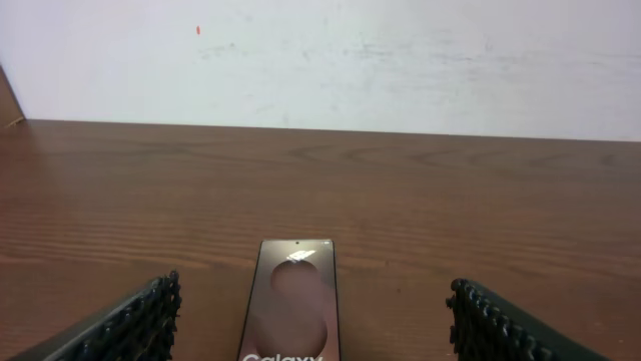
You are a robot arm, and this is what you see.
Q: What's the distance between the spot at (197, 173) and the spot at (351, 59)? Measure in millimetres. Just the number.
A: 310
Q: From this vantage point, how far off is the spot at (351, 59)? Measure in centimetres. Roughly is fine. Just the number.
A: 55
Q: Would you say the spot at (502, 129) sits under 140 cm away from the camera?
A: Yes.
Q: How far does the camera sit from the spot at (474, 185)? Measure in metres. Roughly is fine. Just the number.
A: 0.47
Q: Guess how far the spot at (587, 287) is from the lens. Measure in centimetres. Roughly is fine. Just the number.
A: 32
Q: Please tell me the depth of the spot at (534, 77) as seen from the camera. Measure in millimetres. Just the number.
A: 580
